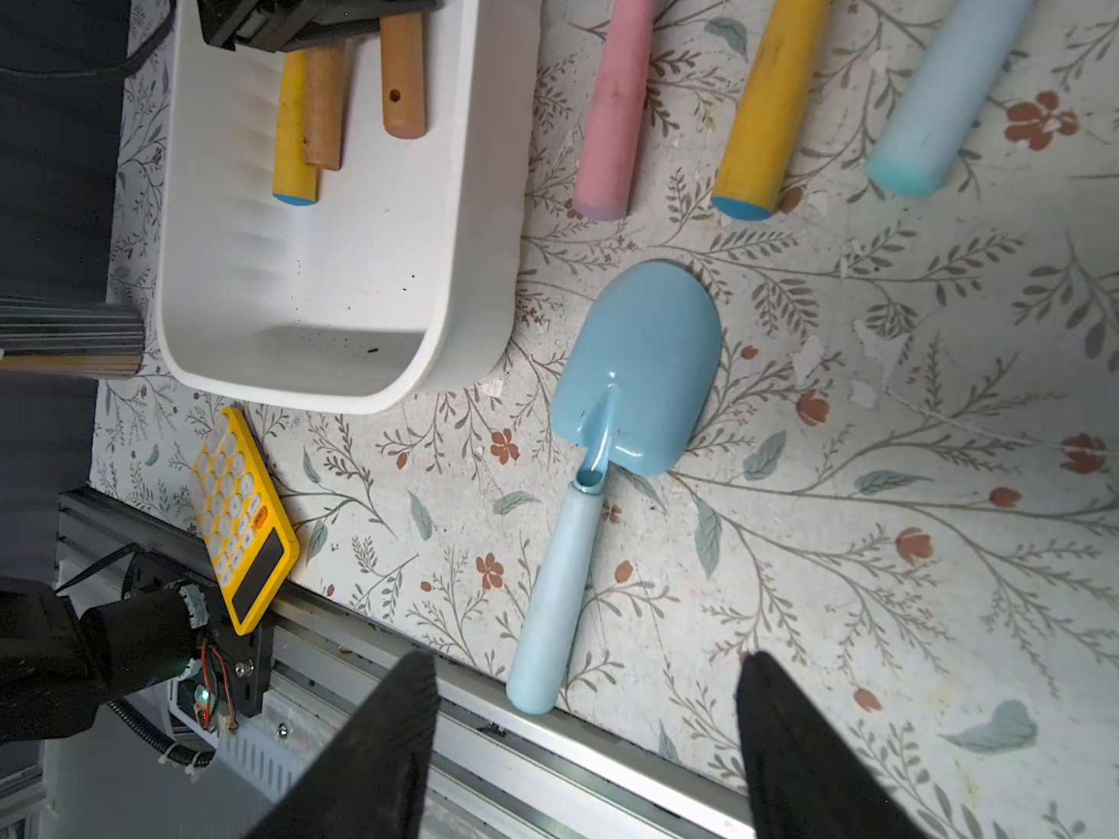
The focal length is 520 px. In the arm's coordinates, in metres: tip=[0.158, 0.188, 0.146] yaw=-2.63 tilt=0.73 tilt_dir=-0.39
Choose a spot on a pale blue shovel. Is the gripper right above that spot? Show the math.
Pale blue shovel: at (648, 351)
Where the gripper would land: (756, 546)
Gap right in the image ≈ -0.041 m
Gap up in the image ≈ 0.077 m
Image right, in the arm's axes = (cos(yaw), sin(yaw)) = (cos(-2.63), sin(-2.63)) = (-0.872, -0.490)
Image up, in the arm's axes = (-sin(yaw), cos(yaw)) = (0.490, -0.872)
Move = gap right · image right + gap up · image up = -0.041 · (-0.872, -0.490) + 0.077 · (0.490, -0.872) = (0.073, -0.047) m
Goal = tip + move = (0.158, 0.188) + (0.073, -0.047) = (0.231, 0.141) m
Length of the move = √(0.073² + (-0.047)²) = 0.087 m
Lined up (within 0.02 m)? 0.087 ≥ 0.02, so no
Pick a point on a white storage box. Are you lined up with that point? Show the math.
White storage box: at (339, 303)
Where the gripper would land: (756, 546)
Gap right in the image ≈ -0.261 m
Gap up in the image ≈ 0.122 m
Image right, in the arm's axes = (cos(yaw), sin(yaw)) = (cos(-2.63), sin(-2.63)) = (-0.872, -0.490)
Image up, in the arm's axes = (-sin(yaw), cos(yaw)) = (0.490, -0.872)
Move = gap right · image right + gap up · image up = -0.261 · (-0.872, -0.490) + 0.122 · (0.490, -0.872) = (0.287, 0.022) m
Goal = tip + move = (0.158, 0.188) + (0.287, 0.022) = (0.445, 0.210) m
Length of the move = √(0.287² + 0.022²) = 0.288 m
Lined up (within 0.02 m)? 0.288 ≥ 0.02, so no
